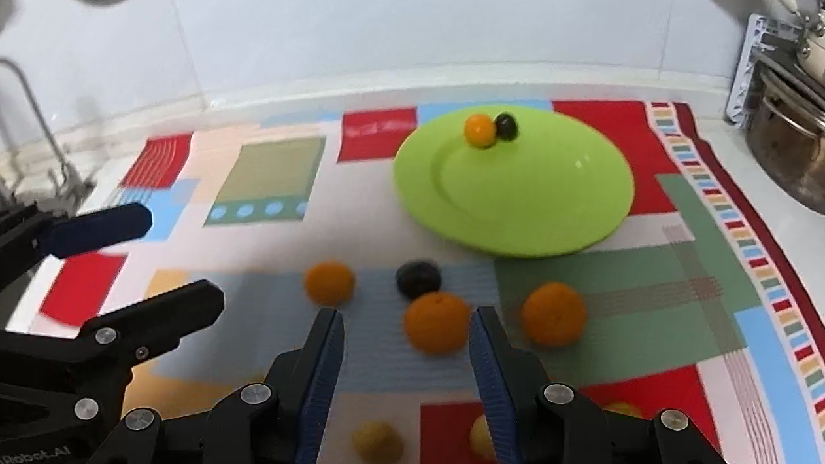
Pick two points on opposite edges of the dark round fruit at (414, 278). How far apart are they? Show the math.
Real span ~ 3.1 cm
Opposite edges: (396, 286), (439, 270)
Span in pixels = sqrt((439 - 396)**2 + (286 - 270)**2) = 46 px
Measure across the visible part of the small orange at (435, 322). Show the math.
Real span ~ 3.8 cm
Opposite edges: (431, 353), (440, 291)
Span in pixels = sqrt((440 - 431)**2 + (353 - 291)**2) = 63 px
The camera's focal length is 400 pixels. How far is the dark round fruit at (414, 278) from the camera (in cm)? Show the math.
Distance = focal length * real span / span in pixels = 400 * 3.1 / 46 = 27.0 cm
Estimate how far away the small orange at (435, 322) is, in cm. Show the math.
Distance = focal length * real span / span in pixels = 400 * 3.8 / 63 = 24.1 cm
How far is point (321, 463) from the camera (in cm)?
19.4
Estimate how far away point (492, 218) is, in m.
0.327
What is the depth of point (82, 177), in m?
0.475
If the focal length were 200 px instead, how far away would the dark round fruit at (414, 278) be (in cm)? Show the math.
Distance = focal length * real span / span in pixels = 200 * 3.1 / 46 = 13.5 cm
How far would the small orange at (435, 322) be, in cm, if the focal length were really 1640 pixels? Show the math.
Distance = focal length * real span / span in pixels = 1640 * 3.8 / 63 = 98.9 cm
